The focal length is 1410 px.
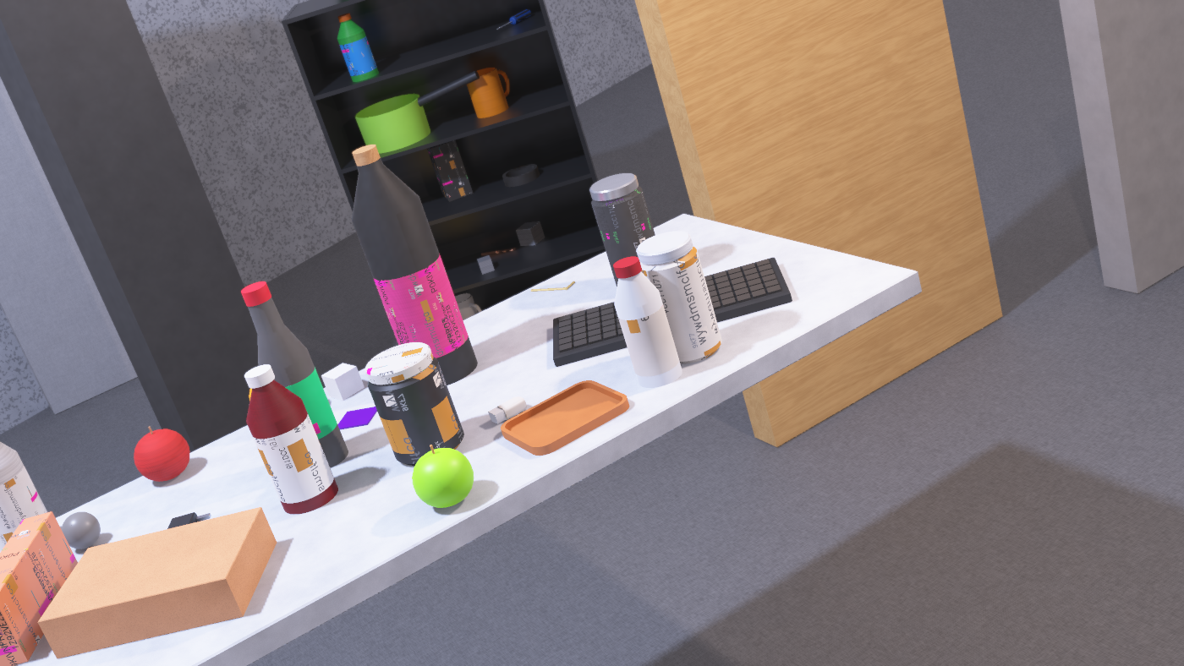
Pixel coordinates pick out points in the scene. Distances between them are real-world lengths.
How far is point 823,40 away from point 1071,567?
1069 millimetres

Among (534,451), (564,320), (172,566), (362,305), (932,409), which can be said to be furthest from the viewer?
(362,305)

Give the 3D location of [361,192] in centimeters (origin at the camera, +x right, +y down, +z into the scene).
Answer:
(-28.0, -17.1, 171.7)

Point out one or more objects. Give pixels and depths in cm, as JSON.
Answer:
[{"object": "plug", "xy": [507, 410], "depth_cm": 164.3}]

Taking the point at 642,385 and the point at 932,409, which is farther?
the point at 932,409

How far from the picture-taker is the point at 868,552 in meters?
2.406

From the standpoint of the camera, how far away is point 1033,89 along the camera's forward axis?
4.393 metres

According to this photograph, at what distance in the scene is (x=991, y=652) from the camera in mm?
2088

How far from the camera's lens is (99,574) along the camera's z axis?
1.478 m

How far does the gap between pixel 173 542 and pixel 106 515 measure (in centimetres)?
27.6

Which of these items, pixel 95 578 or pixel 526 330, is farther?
pixel 526 330

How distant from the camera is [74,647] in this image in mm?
1431

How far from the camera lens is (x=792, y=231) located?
8.926 feet

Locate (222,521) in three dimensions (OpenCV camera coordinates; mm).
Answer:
(-395, 201, 1510)

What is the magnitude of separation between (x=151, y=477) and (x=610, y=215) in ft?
2.180

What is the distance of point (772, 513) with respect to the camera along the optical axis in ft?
8.543

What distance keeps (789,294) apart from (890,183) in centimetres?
118.2

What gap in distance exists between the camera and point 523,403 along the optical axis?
1.652 m
